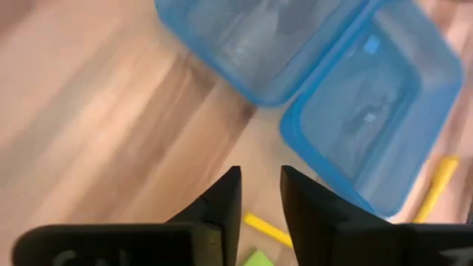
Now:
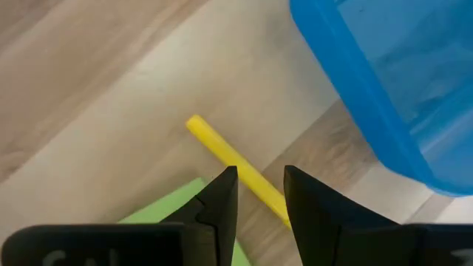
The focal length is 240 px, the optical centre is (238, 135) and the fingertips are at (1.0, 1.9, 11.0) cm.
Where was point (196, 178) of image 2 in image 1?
[257, 250]
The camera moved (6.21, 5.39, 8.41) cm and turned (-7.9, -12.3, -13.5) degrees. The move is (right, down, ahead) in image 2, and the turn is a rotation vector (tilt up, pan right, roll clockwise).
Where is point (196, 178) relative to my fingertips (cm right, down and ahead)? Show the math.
Match in image 1: (257, 250)
Lens distortion: small
Without the rotation = (257, 250) rotated by (7.9, 12.3, 13.5) degrees = (284, 221)
Disparity in x = 284 - 196 = 88 px
Pixels from centre = 284 - 238 = 46 px
Depth = (focal length * move right - pixels from centre * move ahead) / disparity = (240 * 6.21 - 46 * 8.41) / 88 = (1490.4 - 386.86) / 88 = 1103.54 / 88 = 12.5 cm
Right of the camera = (x - centre x) * depth / focal length = (196 - 238) * 12.5 / 240 = -2.2 cm
Down from the camera = (y - centre y) * depth / focal length = (178 - 135) * 12.5 / 240 = 2.2 cm
From the fingertips = (right, down, depth) - fingertips = (-2.2, 2.2, 12.5) - (1.0, 1.9, 11.0) = (-3.2, 0.3, 1.5) cm
Would closing now pinch that exact spot? maybe
